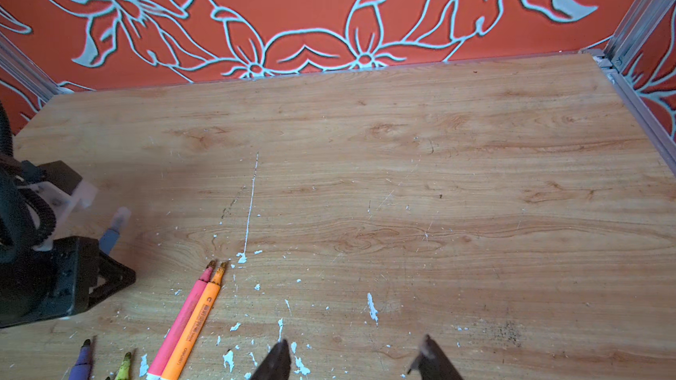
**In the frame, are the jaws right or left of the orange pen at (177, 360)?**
Right

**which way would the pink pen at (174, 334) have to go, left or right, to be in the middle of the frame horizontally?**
Right

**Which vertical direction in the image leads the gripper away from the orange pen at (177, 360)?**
Up

